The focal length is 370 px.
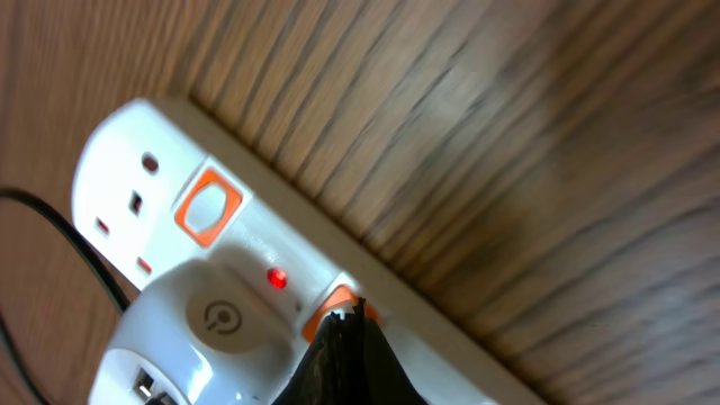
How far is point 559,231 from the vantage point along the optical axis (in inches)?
3.84

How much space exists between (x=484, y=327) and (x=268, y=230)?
7.4 cm

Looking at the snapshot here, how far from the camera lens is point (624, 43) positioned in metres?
0.080

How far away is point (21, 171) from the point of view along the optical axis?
18.7 centimetres

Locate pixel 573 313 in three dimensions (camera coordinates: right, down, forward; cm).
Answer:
(6.1, 3.2, 10.3)

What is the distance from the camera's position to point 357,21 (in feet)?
0.330

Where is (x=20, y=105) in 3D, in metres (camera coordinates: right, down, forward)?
(-0.158, -0.045, 0.170)

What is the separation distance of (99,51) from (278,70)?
82 mm

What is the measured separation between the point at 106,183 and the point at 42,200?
0.103 meters

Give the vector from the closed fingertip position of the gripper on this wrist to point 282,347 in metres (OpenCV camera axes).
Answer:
(-0.019, 0.004, 0.002)

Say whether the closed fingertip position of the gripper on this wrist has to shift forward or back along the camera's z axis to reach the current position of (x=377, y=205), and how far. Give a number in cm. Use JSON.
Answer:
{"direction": "forward", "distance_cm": 2.1}

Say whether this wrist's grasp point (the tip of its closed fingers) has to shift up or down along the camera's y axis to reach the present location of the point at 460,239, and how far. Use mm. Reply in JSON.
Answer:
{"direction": "up", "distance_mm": 23}

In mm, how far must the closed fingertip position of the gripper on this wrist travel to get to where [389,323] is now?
14

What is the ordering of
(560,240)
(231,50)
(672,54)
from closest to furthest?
1. (672,54)
2. (560,240)
3. (231,50)

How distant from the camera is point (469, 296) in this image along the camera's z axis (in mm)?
113

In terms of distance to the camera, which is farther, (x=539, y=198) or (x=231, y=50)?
(x=231, y=50)

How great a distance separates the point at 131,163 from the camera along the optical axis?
0.381 feet

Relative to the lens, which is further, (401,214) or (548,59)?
(401,214)

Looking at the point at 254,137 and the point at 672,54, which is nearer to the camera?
the point at 672,54

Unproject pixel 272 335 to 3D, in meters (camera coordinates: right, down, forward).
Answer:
(-0.022, 0.036, 0.096)

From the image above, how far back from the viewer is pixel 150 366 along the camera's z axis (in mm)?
86

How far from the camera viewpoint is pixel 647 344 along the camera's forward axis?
0.321 ft

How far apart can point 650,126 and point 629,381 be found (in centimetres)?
7.2

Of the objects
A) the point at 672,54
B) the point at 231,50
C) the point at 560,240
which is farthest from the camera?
the point at 231,50

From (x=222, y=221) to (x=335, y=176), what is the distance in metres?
0.038

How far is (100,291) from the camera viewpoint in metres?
0.194
